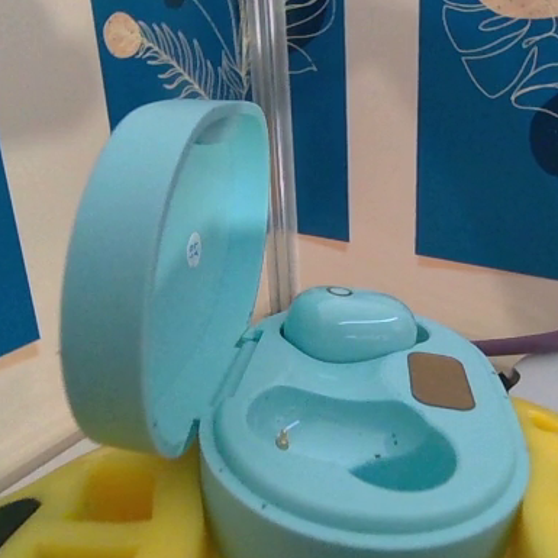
| the small light-blue plastic earbud long side (millimetres) | 20 |
